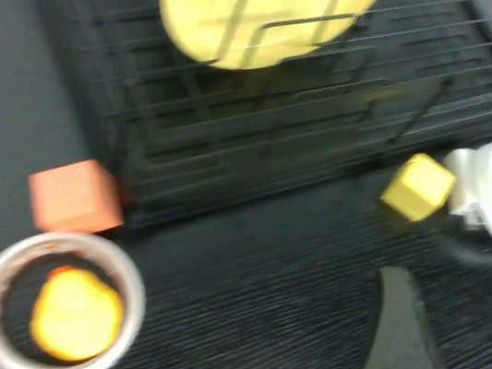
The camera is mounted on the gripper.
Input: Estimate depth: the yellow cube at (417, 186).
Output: 18.5 inches.
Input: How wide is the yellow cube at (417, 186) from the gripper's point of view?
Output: 1.8 inches.
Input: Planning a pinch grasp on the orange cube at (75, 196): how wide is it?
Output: 2.3 inches.
